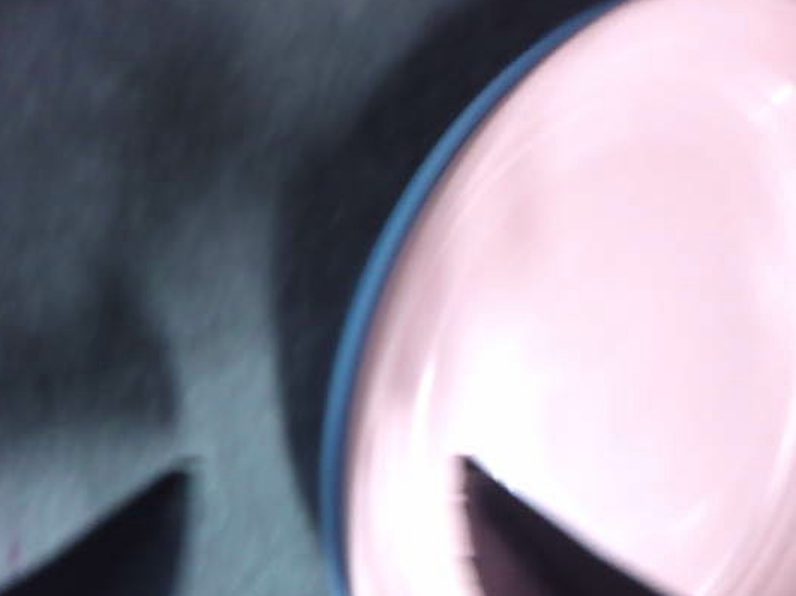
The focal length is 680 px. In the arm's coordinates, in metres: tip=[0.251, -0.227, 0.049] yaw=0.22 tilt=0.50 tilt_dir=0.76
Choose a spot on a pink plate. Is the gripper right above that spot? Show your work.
Pink plate: at (583, 328)
Spot straight below the gripper: (277, 438)
Offset right in the picture ≈ 0.077 m
Offset up in the picture ≈ 0.021 m
Picture right, in the arm's axes = (cos(yaw), sin(yaw)) = (cos(0.22), sin(0.22)) = (0.976, 0.218)
Picture up, in the arm's axes = (-sin(yaw), cos(yaw)) = (-0.218, 0.976)
Move = offset right · picture right + offset up · picture up = 0.077 · (0.976, 0.218) + 0.021 · (-0.218, 0.976) = (0.071, 0.037) m
Target = tip + move = (0.251, -0.227) + (0.071, 0.037) = (0.322, -0.190) m
Distance to move = √(0.071² + 0.037²) = 0.080 m
Lined up (within 0.02 m)? 0.080 ≥ 0.02, so no
